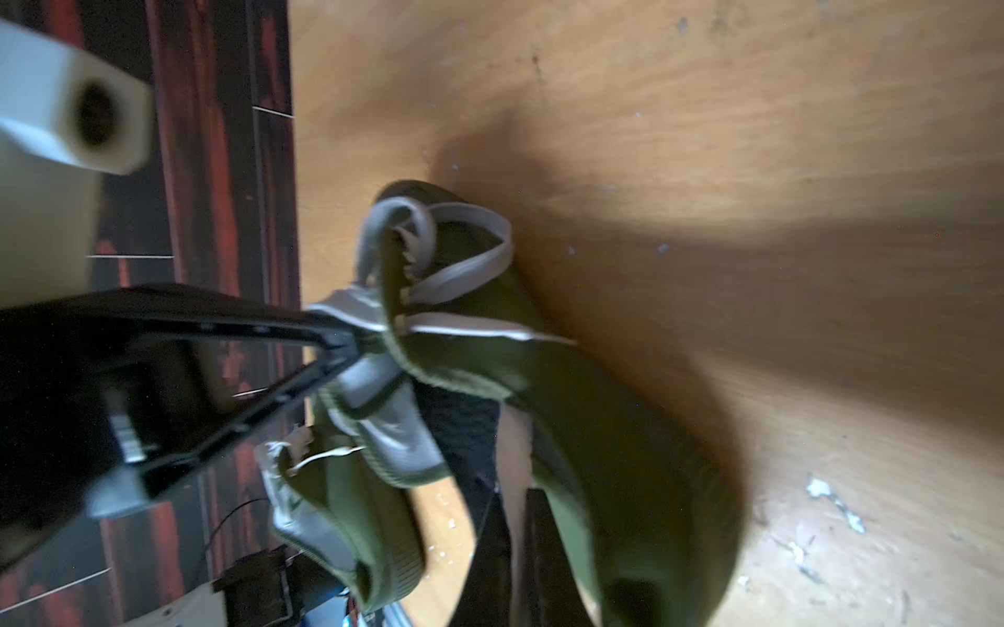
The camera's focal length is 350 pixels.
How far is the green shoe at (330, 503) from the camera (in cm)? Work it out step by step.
Real size ~ 19.3 cm
Edge pixels: (270, 442), (413, 588)
Size in the image = sqrt((413 - 270)**2 + (588 - 442)**2) = 204 px
Distance = focal length * real size / size in the image = 350 * 19.3 / 204 = 33.1 cm
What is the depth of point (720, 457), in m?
0.133
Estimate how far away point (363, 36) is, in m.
0.334
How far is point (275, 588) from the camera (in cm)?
40.7
